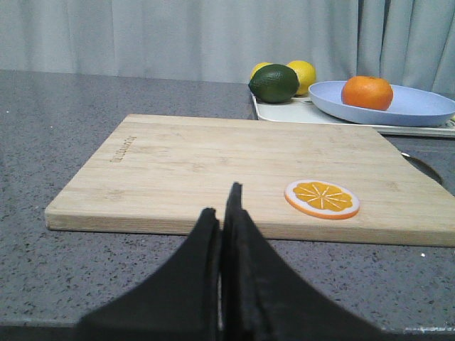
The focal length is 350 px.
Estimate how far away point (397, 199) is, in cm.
29.8
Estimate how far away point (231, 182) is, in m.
0.308
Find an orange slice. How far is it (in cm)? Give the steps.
Position in the image: (323, 199)
Opposite edges: (285, 190), (359, 208)
Size in the image = √((359 − 285)² + (208 − 190)²) = 76 px
Actual size ≈ 5.8 cm
Depth = focal length × actual size ÷ size in the image = 350 × 5.8 ÷ 76 = 26.7 cm
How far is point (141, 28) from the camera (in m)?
0.734
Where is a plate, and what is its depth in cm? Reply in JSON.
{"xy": [414, 108], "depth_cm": 60.9}
